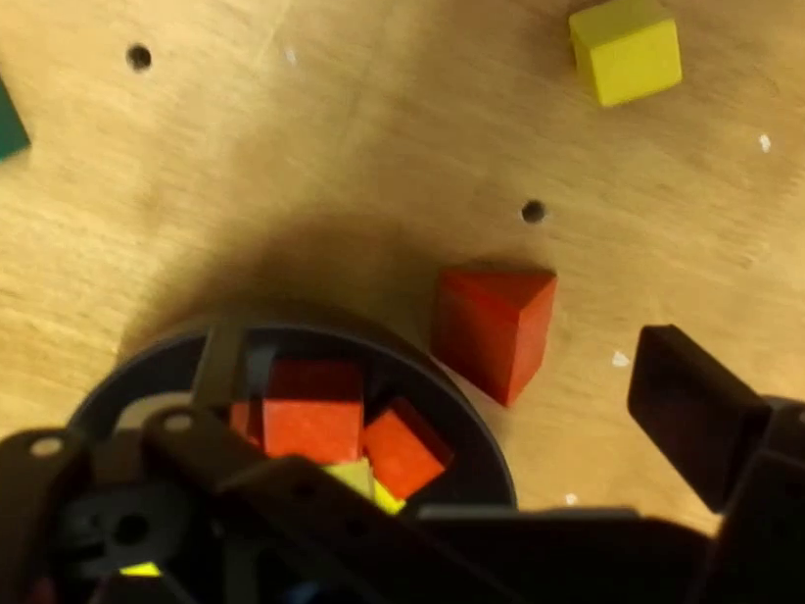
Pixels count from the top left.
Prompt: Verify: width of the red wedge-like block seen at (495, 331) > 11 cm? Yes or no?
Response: no

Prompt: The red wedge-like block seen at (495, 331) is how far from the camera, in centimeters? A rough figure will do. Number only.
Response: 26

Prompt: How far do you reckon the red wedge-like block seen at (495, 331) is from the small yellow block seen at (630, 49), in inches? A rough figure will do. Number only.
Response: 4

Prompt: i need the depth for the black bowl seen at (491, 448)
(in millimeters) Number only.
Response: 259

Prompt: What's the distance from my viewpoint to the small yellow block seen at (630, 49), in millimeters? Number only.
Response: 236

